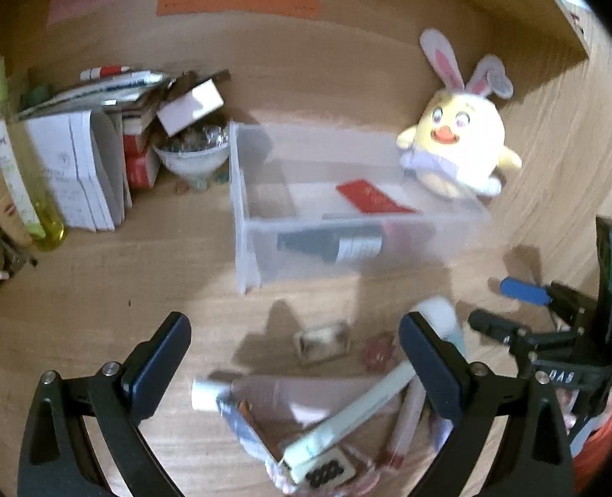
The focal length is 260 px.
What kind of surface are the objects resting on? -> They are resting on a light brown wood-look surface.
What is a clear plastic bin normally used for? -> Storing and organizing items
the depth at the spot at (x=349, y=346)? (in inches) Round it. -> 7
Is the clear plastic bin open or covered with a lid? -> The clear plastic bin is open at the top.
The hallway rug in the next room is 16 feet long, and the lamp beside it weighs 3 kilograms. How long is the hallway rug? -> The hallway rug is 16 feet long.
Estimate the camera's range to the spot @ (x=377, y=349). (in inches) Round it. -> 7
